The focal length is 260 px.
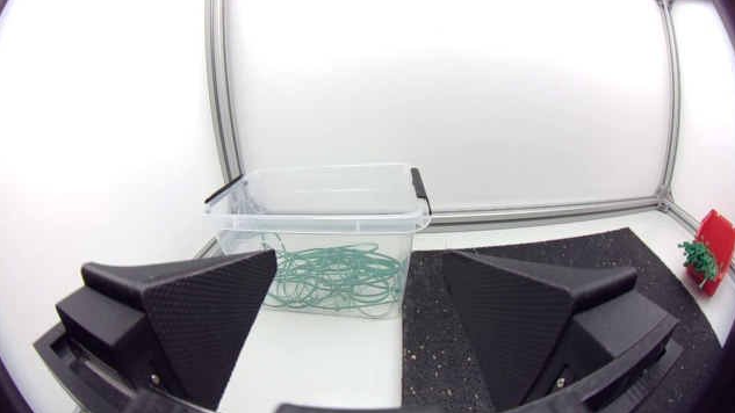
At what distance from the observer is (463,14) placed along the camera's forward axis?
1.296 ft

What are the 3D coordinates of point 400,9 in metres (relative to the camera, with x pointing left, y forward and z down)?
(-0.067, 0.404, -0.379)

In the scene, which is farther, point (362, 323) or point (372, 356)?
point (362, 323)

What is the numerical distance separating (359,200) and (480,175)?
0.290m

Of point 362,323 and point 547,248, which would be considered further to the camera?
point 547,248

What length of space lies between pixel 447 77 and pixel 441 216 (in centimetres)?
28.6

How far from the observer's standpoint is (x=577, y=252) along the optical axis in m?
0.393

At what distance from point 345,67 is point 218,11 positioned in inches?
12.52

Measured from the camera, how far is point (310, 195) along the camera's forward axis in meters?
0.434

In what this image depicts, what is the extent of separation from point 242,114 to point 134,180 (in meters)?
0.300

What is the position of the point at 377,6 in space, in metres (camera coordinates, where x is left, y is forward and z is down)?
(-0.024, 0.404, -0.387)

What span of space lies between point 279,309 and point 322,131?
354mm

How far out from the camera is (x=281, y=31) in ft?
1.426

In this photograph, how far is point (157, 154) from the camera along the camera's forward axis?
0.329 m

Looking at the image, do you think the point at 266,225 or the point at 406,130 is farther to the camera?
the point at 406,130

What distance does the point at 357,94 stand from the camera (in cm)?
48.7

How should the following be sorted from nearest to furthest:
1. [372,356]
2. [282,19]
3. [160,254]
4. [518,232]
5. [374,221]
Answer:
1. [374,221]
2. [372,356]
3. [160,254]
4. [282,19]
5. [518,232]

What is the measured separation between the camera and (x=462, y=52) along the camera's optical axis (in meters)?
0.432

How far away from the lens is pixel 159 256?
13.19 inches

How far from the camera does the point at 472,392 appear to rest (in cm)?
21.6

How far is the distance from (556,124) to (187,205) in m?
0.798

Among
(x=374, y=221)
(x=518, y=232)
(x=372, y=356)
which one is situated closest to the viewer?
(x=374, y=221)

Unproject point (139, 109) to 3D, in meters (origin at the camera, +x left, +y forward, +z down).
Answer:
(0.355, 0.274, -0.143)
